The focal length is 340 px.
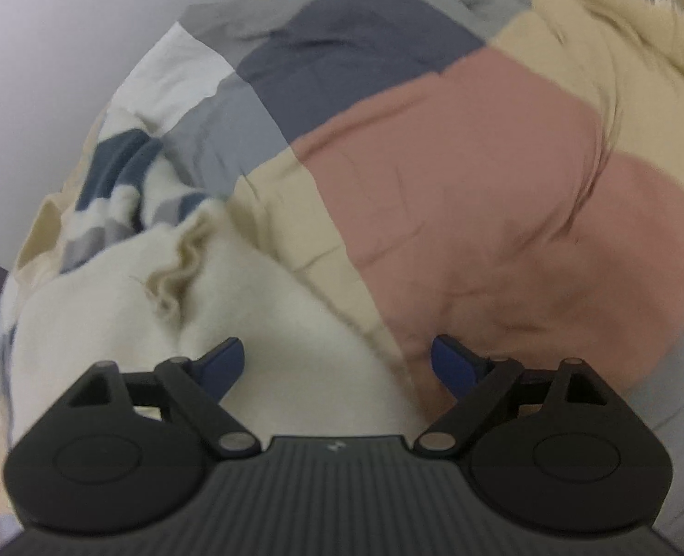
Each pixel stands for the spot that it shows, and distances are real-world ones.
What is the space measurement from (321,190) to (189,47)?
0.972ft

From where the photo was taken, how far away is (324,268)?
19.0 cm

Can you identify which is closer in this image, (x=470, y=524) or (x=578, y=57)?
(x=470, y=524)

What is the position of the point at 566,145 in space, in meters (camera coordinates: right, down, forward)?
(0.127, -0.073, 0.155)

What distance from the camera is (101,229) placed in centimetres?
25.4

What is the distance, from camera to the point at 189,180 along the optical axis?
28.1cm

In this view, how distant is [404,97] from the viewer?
0.213 m

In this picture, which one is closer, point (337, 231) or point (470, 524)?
point (470, 524)

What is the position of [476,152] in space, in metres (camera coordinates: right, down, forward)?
(0.077, -0.071, 0.178)

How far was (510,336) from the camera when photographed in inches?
5.46

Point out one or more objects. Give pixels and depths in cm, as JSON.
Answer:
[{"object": "cream knit", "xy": [286, 336], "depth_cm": 16.1}, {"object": "cover", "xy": [471, 198], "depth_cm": 17.0}]

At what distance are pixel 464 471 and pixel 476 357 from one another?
0.058m

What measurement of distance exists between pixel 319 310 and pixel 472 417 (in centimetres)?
11.1

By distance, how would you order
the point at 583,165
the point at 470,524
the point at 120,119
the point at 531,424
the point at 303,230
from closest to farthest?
the point at 470,524
the point at 531,424
the point at 583,165
the point at 303,230
the point at 120,119

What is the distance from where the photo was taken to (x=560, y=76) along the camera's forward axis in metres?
0.169

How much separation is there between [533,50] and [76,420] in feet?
0.998

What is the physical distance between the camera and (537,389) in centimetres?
8.1

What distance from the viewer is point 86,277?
214 mm
